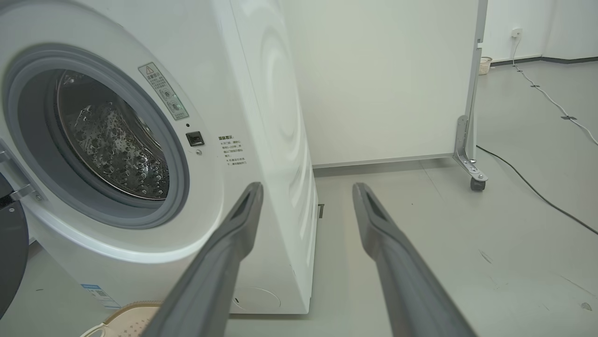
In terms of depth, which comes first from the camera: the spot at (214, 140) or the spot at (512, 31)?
The spot at (214, 140)
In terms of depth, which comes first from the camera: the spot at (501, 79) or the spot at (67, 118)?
The spot at (67, 118)
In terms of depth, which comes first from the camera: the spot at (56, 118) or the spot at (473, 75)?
The spot at (56, 118)
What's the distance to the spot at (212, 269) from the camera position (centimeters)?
6.7 centimeters
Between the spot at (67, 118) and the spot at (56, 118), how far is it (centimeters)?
1.8 centimeters
